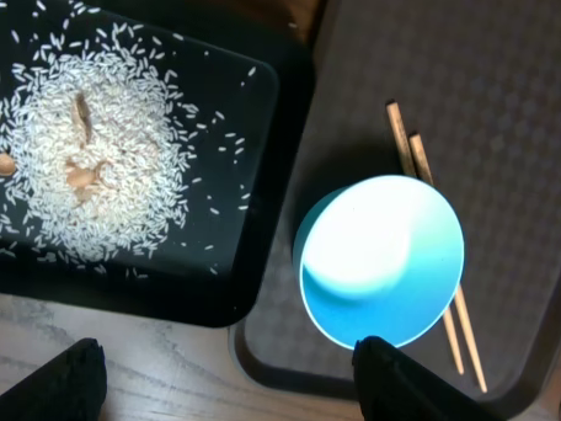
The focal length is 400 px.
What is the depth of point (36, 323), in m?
0.276
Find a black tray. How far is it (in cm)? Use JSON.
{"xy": [190, 296], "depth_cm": 28.6}
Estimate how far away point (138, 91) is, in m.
0.259
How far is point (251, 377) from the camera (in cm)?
29.7
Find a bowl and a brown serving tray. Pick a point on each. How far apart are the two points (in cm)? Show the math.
Bowl: at (378, 249), depth ≈ 30.8 cm
Brown serving tray: at (496, 67), depth ≈ 30.9 cm
Offset in the image plane ≈ 17.0 cm
Depth offset = 30.9 − 30.8 = 0.1 cm
Total distance = √(offset in the image plane² + depth offset²) = √(17.0² + 0.1²) = 17.0 cm
